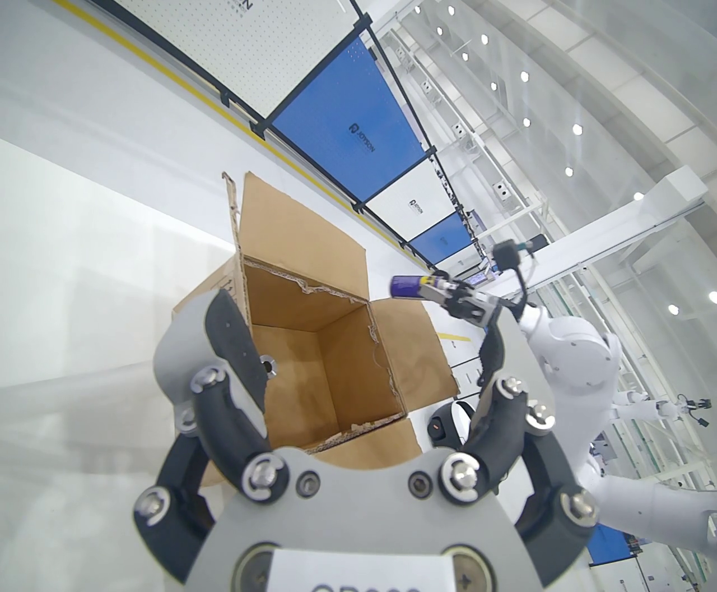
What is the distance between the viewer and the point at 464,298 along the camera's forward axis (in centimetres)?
42.4

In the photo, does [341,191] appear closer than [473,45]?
Yes

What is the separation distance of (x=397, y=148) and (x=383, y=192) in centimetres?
58.9

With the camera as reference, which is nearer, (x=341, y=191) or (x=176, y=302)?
(x=176, y=302)

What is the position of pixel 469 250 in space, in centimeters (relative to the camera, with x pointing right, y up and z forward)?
(198.8, 86.8, 501.4)

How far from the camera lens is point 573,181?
5.295 metres

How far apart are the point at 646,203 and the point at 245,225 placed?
616.8cm

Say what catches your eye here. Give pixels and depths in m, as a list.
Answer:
- spray can [410,286]: 0.463 m
- box [314,320]: 0.544 m

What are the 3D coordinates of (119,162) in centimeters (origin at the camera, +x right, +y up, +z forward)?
(-105.5, 57.8, 108.5)

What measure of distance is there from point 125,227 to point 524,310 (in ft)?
2.008

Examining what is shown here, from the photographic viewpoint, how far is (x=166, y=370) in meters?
0.079

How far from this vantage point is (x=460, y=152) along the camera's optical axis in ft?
19.062

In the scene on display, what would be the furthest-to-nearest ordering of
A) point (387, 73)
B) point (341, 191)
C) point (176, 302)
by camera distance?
1. point (341, 191)
2. point (387, 73)
3. point (176, 302)

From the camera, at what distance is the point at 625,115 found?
150.84 inches

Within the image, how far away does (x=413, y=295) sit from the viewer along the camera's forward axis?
0.469 metres

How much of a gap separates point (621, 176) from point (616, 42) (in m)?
2.112

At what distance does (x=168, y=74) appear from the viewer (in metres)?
1.613

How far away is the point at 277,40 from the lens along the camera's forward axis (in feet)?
5.362
